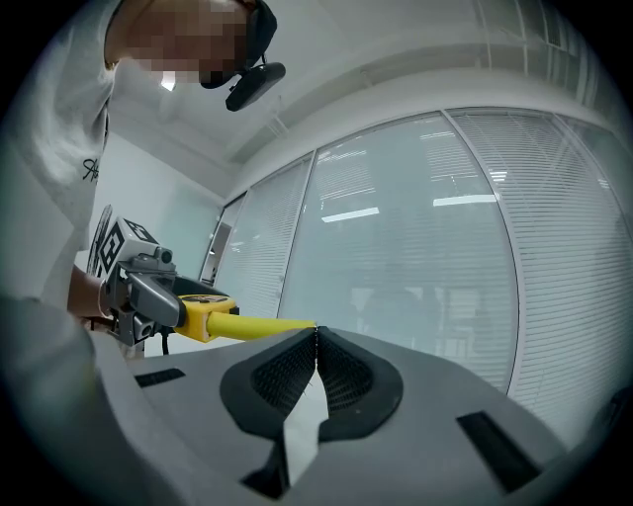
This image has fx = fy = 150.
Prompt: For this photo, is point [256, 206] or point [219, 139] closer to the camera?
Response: point [256, 206]

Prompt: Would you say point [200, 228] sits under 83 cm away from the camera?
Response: no

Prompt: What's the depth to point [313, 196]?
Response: 100 cm

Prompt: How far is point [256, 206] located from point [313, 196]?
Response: 78 cm

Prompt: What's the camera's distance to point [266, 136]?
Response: 211 cm

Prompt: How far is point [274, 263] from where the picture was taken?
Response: 97 cm

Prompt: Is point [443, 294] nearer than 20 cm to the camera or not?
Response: no

